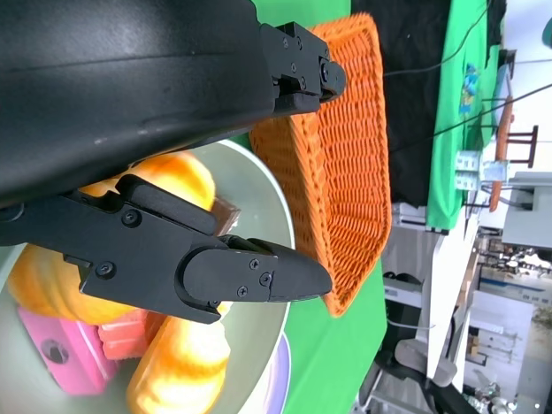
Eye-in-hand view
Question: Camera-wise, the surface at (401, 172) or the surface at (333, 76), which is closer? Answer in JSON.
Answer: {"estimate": "surface at (333, 76)"}

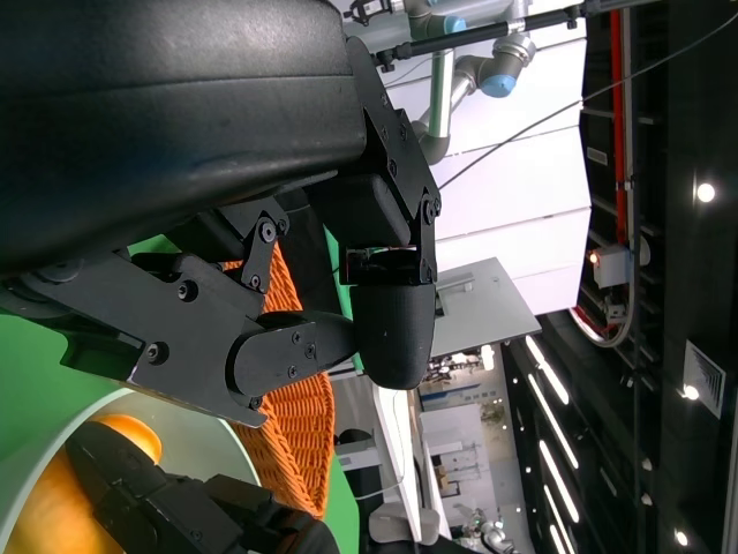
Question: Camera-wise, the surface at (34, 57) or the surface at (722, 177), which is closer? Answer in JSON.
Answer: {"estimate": "surface at (34, 57)"}

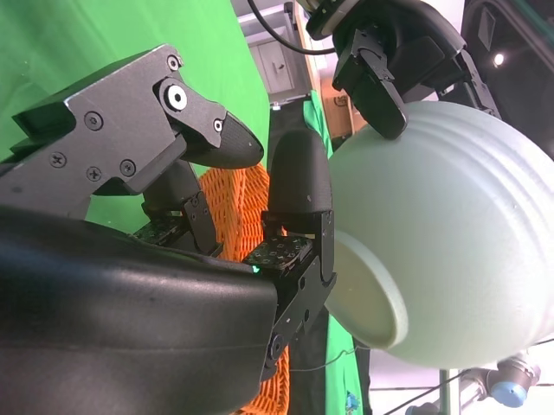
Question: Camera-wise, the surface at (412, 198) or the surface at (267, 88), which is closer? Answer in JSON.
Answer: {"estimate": "surface at (412, 198)"}

